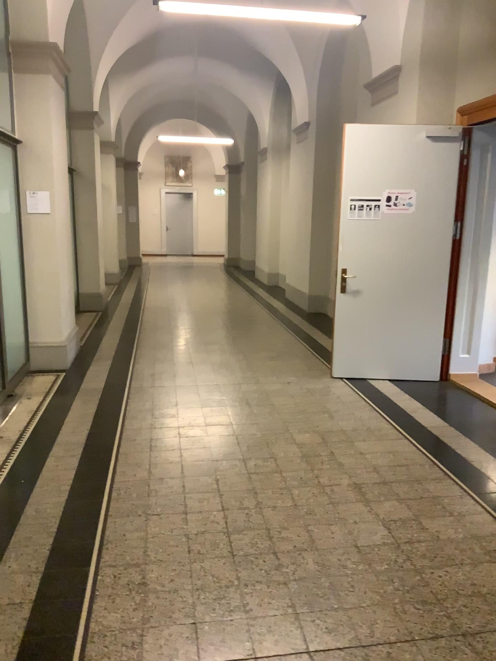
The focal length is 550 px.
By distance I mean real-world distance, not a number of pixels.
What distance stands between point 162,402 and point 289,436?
3.89 feet

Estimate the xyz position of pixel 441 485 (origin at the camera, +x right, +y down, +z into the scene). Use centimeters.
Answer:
(115, 95, 324)

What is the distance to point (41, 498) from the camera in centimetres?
300

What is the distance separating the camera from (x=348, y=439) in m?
3.89

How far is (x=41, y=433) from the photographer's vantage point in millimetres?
3887

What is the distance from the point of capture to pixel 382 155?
4.96 metres

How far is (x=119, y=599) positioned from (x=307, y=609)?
76 cm

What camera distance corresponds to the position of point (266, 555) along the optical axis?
2.54m

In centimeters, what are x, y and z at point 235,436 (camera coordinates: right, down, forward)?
(-8, 80, 390)

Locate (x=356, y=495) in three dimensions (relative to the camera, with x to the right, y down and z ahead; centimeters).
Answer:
(62, 97, 310)

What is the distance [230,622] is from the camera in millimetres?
2129

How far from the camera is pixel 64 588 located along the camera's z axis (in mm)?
2293

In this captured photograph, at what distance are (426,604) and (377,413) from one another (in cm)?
222

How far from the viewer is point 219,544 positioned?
261cm

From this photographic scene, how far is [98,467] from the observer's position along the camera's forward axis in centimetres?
337

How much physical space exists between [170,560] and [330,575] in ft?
2.35

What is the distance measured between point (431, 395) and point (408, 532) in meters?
2.30
